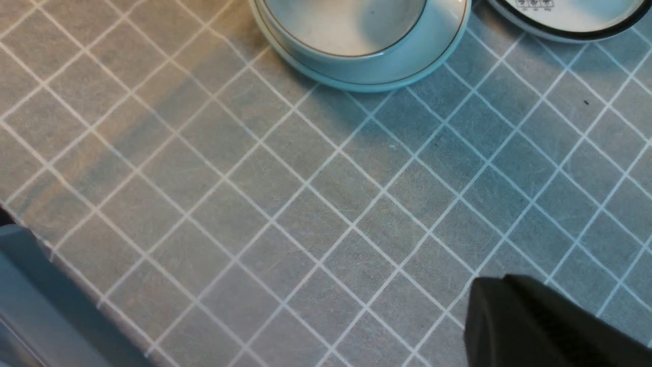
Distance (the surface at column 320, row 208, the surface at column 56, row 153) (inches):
8
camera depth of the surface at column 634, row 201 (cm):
40
